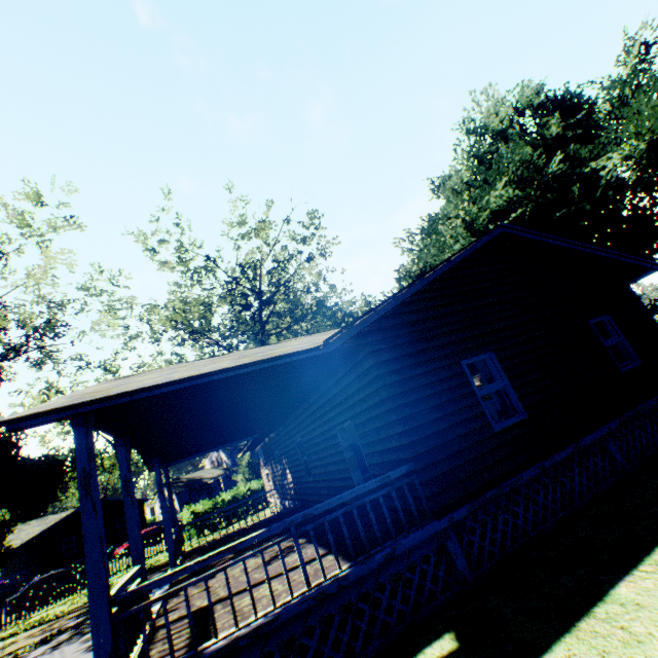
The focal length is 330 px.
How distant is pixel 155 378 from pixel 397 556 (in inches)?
199

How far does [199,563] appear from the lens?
453 centimetres

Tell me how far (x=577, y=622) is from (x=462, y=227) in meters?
29.4

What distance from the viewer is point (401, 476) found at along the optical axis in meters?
6.53

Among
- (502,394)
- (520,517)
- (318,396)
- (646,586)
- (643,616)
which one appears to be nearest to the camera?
(643,616)

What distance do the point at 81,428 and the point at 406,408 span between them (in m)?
5.36

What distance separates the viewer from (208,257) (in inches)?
963

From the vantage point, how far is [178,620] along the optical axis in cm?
589

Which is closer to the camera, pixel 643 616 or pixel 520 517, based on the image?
pixel 643 616

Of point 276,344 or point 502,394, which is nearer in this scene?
point 276,344

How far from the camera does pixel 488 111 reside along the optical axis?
3259 centimetres

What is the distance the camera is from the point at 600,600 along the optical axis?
4.12 metres

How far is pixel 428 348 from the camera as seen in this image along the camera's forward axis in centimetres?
724

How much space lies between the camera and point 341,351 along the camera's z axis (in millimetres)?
6707

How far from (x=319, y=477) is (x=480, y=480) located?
21.3 ft

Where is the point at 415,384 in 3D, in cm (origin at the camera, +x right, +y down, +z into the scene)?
(178, 113, 675)

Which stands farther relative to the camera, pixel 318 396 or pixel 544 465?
pixel 318 396

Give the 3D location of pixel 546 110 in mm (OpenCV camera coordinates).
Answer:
(18775, -18864, 28406)

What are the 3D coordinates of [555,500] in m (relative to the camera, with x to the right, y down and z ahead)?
(5.24, 3.96, 7.61)

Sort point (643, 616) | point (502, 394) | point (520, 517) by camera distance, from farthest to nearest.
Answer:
point (502, 394)
point (520, 517)
point (643, 616)

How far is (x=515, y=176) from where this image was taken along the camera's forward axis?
2612 centimetres

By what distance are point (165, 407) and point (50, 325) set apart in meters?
16.0

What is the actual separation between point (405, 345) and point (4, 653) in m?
19.4
